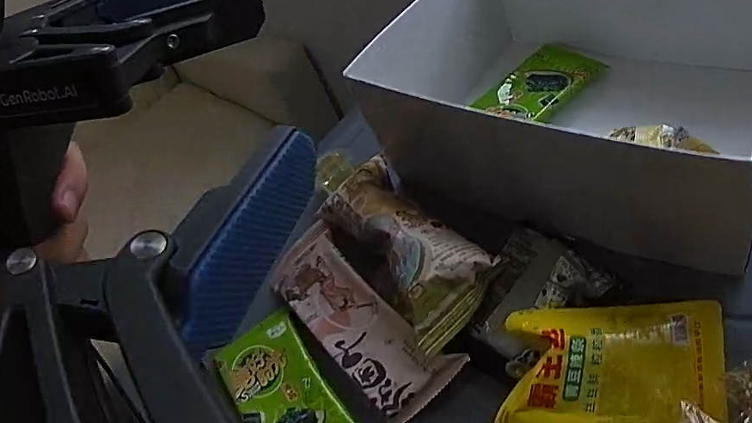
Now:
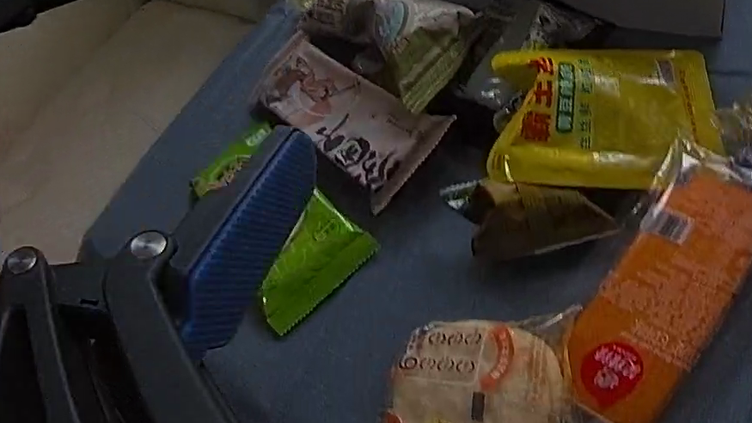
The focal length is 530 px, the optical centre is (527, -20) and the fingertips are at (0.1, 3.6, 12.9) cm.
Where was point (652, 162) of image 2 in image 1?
[654, 421]
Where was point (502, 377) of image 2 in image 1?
out of view
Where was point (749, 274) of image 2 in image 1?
out of view
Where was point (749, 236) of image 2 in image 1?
out of view
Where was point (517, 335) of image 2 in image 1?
out of view
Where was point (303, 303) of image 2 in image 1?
out of view
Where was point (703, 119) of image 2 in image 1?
[711, 379]
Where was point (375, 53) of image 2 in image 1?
[392, 280]
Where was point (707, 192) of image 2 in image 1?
out of view
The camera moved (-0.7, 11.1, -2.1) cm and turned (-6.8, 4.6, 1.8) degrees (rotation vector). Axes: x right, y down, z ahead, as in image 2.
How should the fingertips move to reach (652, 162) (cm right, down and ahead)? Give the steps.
In image 1: (654, 421)
Lens distortion: too large to triangulate
Depth: about 24.9 cm
Right of the camera: about 6.3 cm
Down from the camera: about 9.1 cm
From the fingertips = (right, down, depth) - fingertips = (6.3, 9.1, 24.9) - (0.1, 3.6, 12.9) = (6.2, 5.5, 12.0) cm
Would closing now pinch that exact spot? no
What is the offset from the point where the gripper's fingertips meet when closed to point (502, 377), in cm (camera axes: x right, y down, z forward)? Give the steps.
In image 1: out of view, so can't triangulate
Depth: about 16.5 cm
Right of the camera: about -1.0 cm
Down from the camera: about 15.6 cm
From the fingertips = (right, down, depth) - fingertips = (-1.0, 15.6, 16.5) - (0.1, 3.6, 12.9) = (-1.1, 12.0, 3.6) cm
Would closing now pinch that exact spot? no
